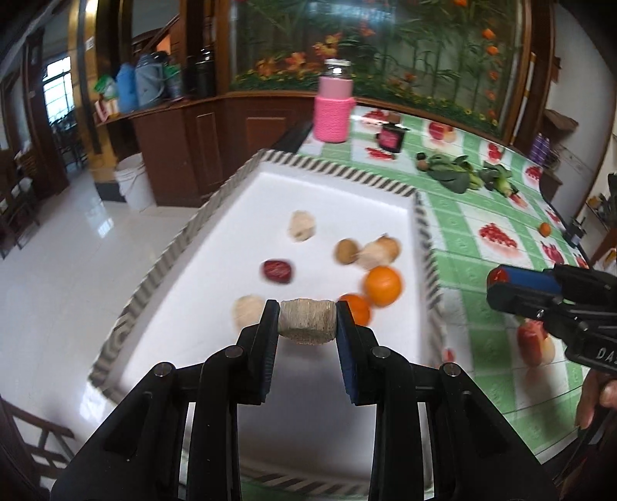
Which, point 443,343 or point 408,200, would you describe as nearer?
point 443,343

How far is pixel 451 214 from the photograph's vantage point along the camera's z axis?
1.056ft

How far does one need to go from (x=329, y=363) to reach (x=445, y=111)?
152.0 cm

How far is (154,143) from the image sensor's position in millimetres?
1152

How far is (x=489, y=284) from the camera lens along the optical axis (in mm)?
120

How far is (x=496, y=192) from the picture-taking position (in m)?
0.416

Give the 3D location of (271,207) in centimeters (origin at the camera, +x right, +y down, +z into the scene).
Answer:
(-4.1, -5.3, 27.5)

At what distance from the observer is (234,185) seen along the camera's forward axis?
0.258 metres

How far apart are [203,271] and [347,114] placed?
1.391ft

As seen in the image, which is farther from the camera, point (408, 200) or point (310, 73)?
point (310, 73)

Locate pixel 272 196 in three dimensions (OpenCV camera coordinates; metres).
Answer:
(-0.041, -0.070, 0.291)

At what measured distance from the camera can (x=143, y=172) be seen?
132.6 cm

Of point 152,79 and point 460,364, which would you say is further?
point 152,79

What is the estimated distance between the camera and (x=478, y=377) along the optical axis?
151 millimetres

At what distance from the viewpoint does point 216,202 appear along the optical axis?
22.7cm

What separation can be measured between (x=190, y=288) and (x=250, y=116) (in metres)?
1.308

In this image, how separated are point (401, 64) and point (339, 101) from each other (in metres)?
1.037

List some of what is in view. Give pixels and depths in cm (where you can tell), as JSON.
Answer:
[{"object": "small orange fruit", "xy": [545, 229]}, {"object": "dark small jar", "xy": [391, 137], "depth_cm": 45.0}, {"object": "white tray", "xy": [339, 197], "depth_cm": 30.8}, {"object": "brown round fruit", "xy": [346, 251], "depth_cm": 21.7}, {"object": "pink-sleeved jar", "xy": [334, 106], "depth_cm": 41.3}, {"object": "red date", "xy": [277, 271], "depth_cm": 19.6}]
